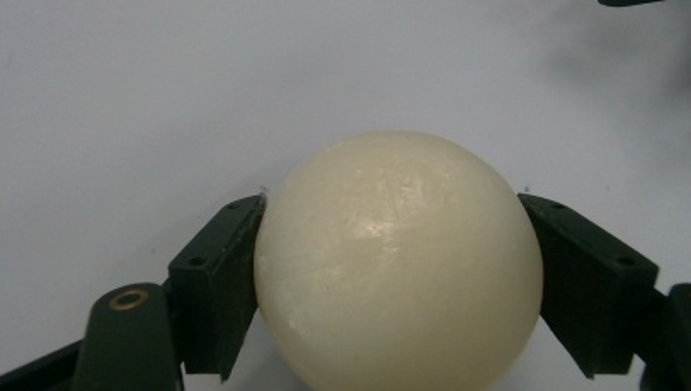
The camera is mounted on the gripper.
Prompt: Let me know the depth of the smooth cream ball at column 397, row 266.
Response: around 0.070 m

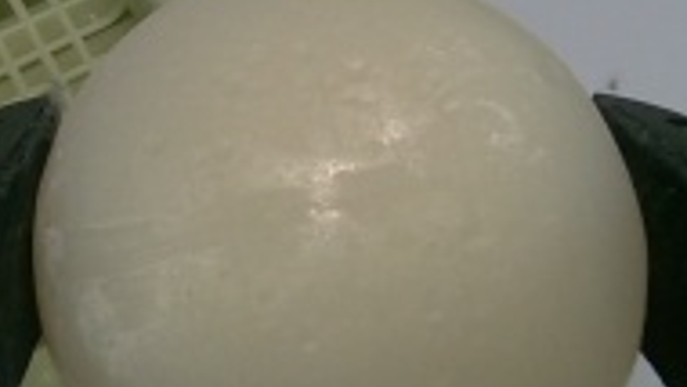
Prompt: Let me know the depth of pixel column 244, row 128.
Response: around 0.075 m

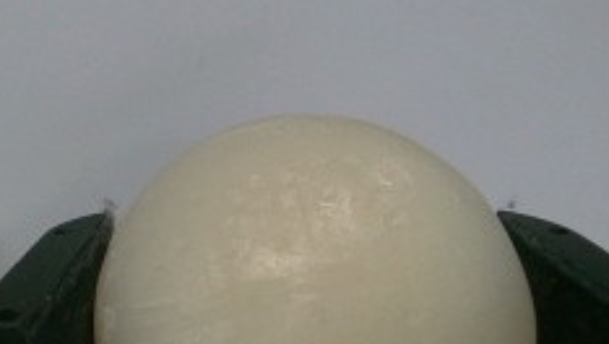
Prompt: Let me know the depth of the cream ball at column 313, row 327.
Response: around 0.070 m

